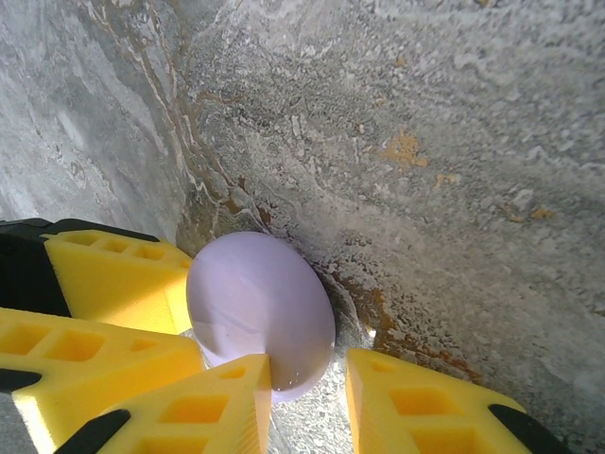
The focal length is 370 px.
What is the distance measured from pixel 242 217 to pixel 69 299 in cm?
6.5

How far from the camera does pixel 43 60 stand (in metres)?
0.20

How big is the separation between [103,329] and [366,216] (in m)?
0.07

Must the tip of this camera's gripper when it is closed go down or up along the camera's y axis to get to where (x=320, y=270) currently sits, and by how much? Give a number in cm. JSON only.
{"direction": "up", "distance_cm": 2.4}

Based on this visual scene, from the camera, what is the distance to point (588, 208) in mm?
57

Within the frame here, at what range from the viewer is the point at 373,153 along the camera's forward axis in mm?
80

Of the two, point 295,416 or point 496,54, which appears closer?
point 496,54

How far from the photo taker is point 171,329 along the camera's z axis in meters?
0.14

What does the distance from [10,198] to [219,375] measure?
1.313 feet

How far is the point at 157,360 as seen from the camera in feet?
0.29

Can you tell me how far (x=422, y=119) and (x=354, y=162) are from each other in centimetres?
1.8

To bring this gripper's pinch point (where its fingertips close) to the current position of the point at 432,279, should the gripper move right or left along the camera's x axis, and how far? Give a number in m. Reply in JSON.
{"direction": "right", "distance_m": 0.026}

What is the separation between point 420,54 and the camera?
0.223 feet

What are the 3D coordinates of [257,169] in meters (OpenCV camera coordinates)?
(-0.013, -0.017, 0.107)

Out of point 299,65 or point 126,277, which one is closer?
point 299,65

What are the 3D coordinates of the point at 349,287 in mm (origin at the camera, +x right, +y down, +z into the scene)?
(12, 15, 95)

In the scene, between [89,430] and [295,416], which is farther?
[295,416]

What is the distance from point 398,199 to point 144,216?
12.7 cm

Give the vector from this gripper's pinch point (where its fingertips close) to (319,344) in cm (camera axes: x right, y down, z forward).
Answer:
(0.3, -0.6, -0.2)

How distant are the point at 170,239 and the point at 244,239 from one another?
69mm

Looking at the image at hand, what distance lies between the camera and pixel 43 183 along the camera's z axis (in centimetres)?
26.7

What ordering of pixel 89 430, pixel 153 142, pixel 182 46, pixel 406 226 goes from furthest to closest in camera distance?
pixel 153 142 > pixel 182 46 > pixel 406 226 > pixel 89 430

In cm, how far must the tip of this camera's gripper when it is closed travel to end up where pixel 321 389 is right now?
2.5

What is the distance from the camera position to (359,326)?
0.315ft

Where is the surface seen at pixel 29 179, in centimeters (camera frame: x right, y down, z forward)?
(-21.8, -3.8, 29.1)

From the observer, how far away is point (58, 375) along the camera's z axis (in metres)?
0.08

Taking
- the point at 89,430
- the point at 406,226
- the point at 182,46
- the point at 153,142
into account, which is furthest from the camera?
the point at 153,142
